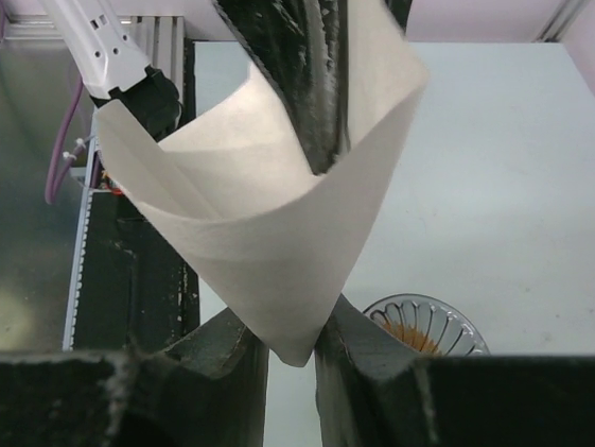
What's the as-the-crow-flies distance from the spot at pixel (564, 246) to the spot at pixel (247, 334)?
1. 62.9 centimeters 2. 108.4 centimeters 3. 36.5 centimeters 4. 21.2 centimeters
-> 1
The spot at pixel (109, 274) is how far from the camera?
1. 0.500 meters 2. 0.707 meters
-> 1
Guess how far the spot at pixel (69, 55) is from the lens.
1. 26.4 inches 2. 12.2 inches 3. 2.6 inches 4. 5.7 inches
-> 1
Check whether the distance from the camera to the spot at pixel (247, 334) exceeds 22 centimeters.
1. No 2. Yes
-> 1
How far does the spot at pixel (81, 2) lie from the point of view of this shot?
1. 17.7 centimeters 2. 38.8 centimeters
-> 2
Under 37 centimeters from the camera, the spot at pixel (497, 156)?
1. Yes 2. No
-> 2
